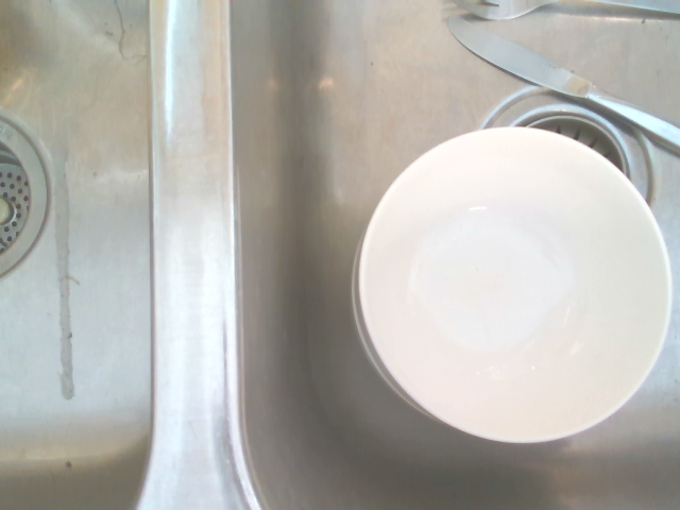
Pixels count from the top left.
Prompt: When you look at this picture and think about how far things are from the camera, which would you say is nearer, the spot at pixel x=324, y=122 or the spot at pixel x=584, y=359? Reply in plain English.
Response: That would be the spot at pixel x=584, y=359.

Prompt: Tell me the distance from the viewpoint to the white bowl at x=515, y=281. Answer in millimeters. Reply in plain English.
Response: Roughly 343 mm from the viewpoint.

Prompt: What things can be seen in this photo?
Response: Stacked bowls, a knife, a fork, a double sink and drains

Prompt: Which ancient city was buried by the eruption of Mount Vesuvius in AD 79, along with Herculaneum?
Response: Pompeii was buried by the eruption.

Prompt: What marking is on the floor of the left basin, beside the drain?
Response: A long grey streak

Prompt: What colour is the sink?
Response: The sink is silver-grey.

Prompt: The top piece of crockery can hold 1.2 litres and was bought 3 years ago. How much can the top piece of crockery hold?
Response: It can hold 1.2 litres.

